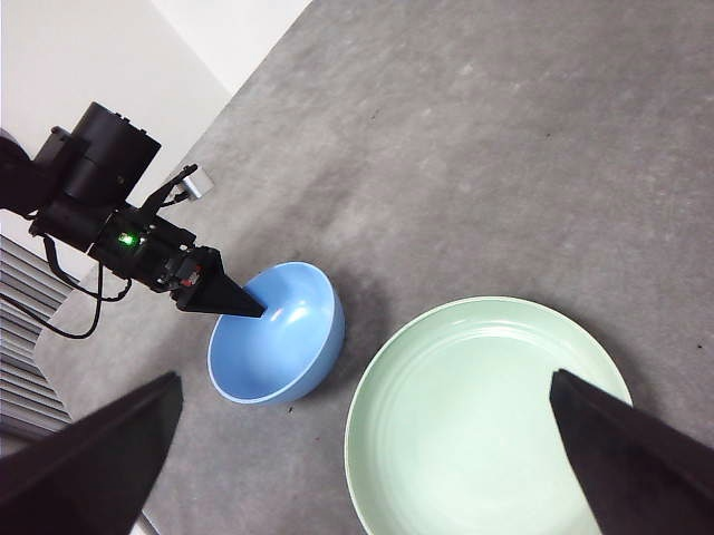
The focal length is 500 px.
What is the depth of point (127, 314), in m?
0.653
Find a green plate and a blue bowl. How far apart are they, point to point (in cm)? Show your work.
Green plate: at (454, 451), depth ~ 35.9 cm
Blue bowl: at (269, 359), depth ~ 47.9 cm
Offset in the image plane ~ 16.1 cm
Depth offset = 47.9 - 35.9 = 12.0 cm
Total distance = sqrt(offset in the image plane**2 + depth offset**2) = sqrt(16.1**2 + 12.0**2) = 20.1 cm
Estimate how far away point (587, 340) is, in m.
0.334
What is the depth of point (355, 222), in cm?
54.0
